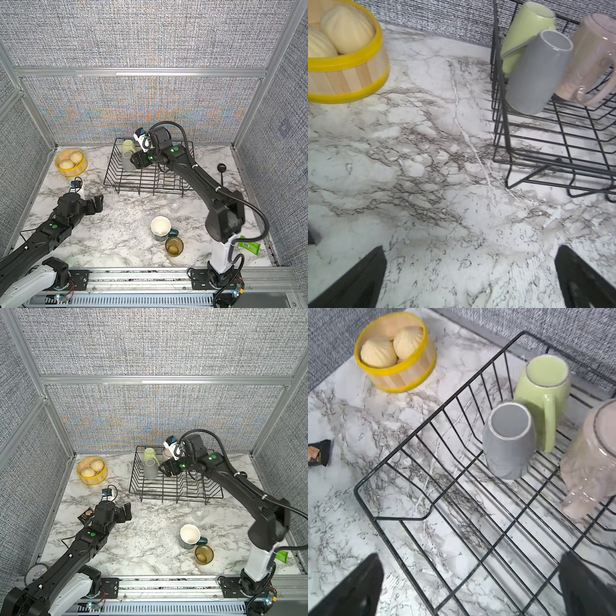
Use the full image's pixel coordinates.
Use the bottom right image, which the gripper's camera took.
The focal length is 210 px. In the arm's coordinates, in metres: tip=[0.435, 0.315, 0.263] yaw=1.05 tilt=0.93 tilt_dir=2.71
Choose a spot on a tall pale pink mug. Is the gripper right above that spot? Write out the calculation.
Tall pale pink mug: pixel (615, 448)
Where the gripper would land: (492, 563)
Offset right in the picture: about 0.134 m
Offset up in the picture: about 0.096 m
Picture right, in the arm's axes = (cos(yaw), sin(yaw)) = (cos(1.05), sin(1.05)) = (0.498, 0.867)
Picture up, in the arm's axes = (-sin(yaw), cos(yaw)) = (-0.867, 0.498)
Move = offset right * picture right + offset up * picture up = 0.134 * (0.498, 0.867) + 0.096 * (-0.867, 0.498) = (-0.017, 0.164) m
Goal = tip + move = (0.435, 0.315) + (-0.017, 0.164) = (0.418, 0.479) m
Distance to move = sqrt((-0.017)^2 + 0.164^2) = 0.165 m
Lined up (within 0.02 m)? 0.165 >= 0.02, so no
